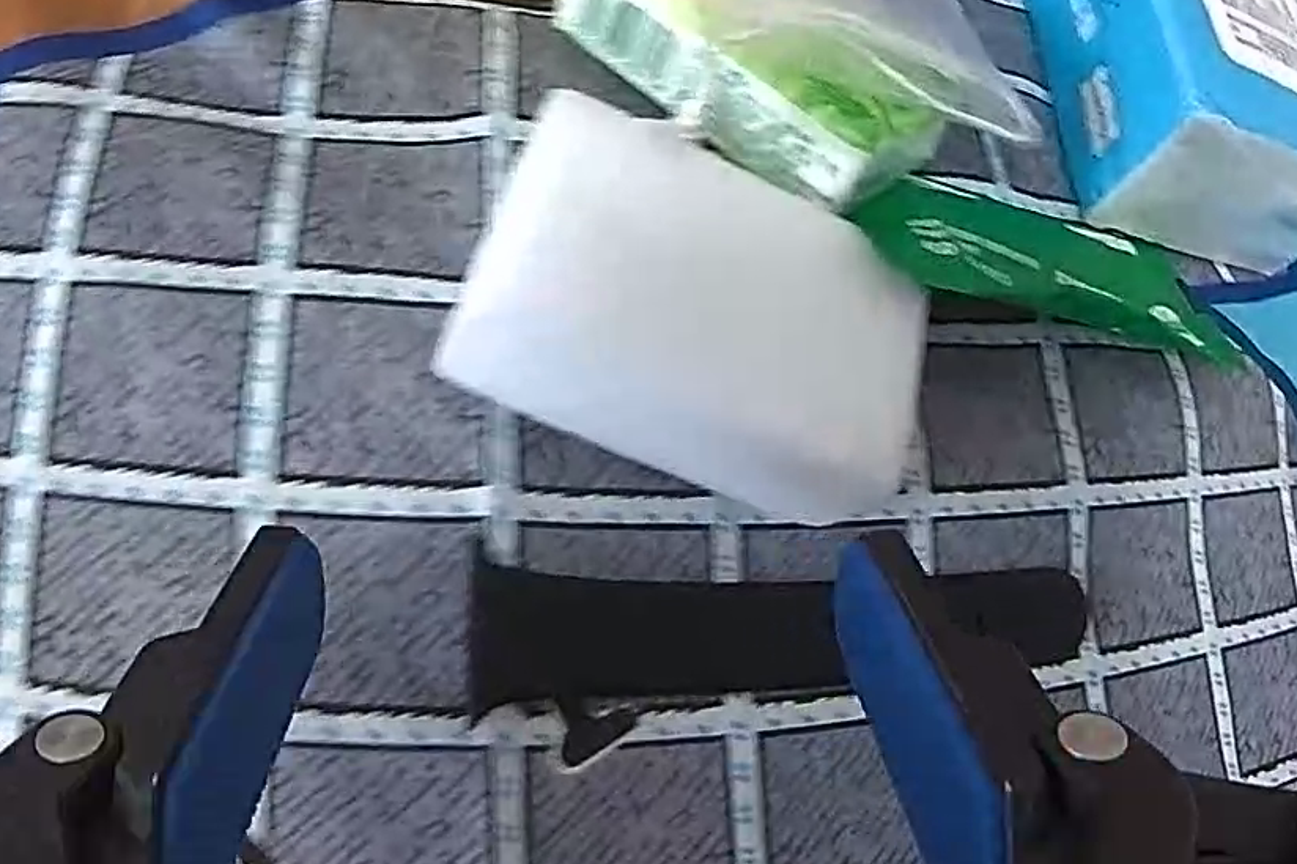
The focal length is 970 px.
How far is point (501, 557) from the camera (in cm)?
16.2
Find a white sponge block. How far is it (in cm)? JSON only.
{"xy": [652, 302], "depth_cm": 15.2}
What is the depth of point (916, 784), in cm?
8.2
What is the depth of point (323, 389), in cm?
16.7
